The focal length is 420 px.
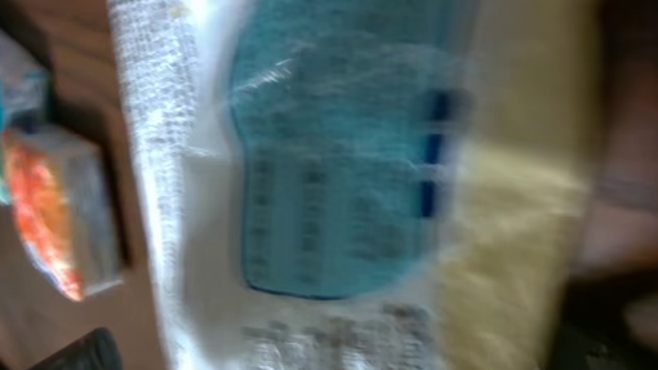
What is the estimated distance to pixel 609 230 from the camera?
0.268 ft

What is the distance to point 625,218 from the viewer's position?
0.262 ft

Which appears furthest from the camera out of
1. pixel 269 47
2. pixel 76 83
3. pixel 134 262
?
pixel 134 262

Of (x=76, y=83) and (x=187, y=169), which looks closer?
(x=187, y=169)

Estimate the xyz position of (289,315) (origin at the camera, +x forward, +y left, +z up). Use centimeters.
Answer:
(7.7, 0.7, -2.4)

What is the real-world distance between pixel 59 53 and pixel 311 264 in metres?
0.17

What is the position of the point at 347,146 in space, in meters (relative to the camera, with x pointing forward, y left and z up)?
(0.070, -0.003, 0.006)

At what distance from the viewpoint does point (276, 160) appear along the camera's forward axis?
0.07 meters

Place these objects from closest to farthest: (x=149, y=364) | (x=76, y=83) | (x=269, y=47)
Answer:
(x=269, y=47), (x=76, y=83), (x=149, y=364)

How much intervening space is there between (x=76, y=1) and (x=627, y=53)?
0.585 ft

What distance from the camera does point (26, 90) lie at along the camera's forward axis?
0.602 ft

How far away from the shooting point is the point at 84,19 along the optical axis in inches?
6.31

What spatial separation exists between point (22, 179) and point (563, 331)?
0.20 meters

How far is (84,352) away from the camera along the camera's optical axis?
0.08 m

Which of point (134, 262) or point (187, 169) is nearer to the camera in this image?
point (187, 169)

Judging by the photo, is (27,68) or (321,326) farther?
(27,68)

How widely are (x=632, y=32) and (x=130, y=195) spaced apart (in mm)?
181

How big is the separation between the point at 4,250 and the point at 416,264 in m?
0.39

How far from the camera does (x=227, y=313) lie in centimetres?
8.2

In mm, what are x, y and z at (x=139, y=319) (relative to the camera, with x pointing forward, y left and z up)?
(223, 103, -73)

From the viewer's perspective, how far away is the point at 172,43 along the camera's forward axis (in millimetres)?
90

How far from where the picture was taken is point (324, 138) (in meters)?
0.07

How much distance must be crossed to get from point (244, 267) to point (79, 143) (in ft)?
0.47
